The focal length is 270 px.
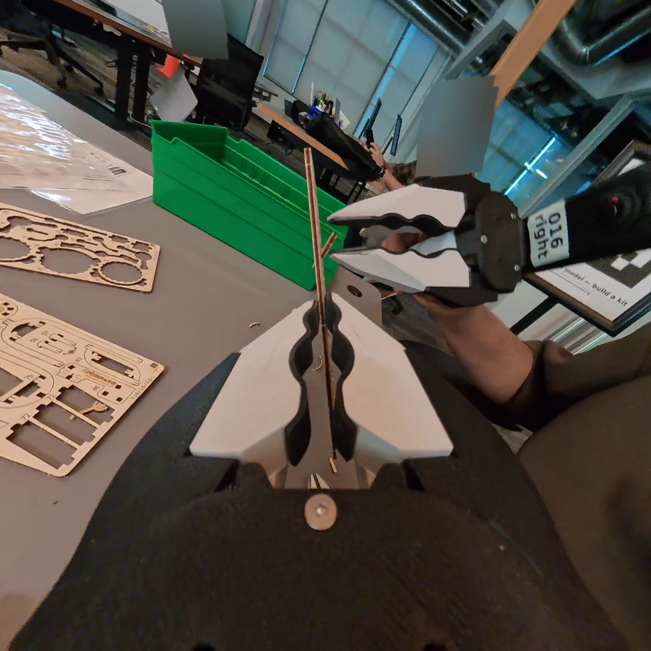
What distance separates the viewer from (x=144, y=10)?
4.735 m

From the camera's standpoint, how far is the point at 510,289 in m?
0.206

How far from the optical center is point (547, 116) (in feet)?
14.748

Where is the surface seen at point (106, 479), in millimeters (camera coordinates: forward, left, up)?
(163, 131, -92)

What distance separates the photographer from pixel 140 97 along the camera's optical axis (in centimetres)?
242.6

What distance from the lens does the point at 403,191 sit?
17.0 centimetres

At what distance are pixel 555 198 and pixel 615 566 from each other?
15.606 feet

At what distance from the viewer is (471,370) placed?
35.5 cm

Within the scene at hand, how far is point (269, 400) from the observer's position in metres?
0.077

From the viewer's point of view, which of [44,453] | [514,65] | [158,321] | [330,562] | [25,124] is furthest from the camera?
[514,65]

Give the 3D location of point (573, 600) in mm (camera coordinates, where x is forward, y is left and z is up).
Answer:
(43, -39, -43)

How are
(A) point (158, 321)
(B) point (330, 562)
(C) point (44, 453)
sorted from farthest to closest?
(A) point (158, 321) > (C) point (44, 453) > (B) point (330, 562)

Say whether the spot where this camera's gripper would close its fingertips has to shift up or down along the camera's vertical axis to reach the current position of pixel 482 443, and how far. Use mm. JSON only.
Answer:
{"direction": "down", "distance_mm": 43}

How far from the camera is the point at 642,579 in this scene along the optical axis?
0.592 ft

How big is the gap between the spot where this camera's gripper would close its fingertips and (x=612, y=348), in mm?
347

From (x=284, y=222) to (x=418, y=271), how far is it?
258mm

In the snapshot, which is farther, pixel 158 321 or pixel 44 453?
pixel 158 321

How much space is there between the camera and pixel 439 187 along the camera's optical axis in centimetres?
18.0

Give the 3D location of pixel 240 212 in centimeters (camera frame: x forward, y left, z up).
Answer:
(38.0, 11.8, 15.7)

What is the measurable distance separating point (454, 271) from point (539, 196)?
3919mm

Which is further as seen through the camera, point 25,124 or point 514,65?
point 514,65

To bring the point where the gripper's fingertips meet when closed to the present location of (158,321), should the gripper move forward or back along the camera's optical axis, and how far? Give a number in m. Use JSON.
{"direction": "forward", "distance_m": 0.107}

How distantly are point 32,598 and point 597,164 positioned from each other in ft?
17.705

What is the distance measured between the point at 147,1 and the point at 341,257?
25.701 feet

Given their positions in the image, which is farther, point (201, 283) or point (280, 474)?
point (201, 283)

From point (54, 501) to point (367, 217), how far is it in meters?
0.232

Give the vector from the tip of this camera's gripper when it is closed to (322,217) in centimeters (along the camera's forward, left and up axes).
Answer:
(39.5, 0.6, 20.2)
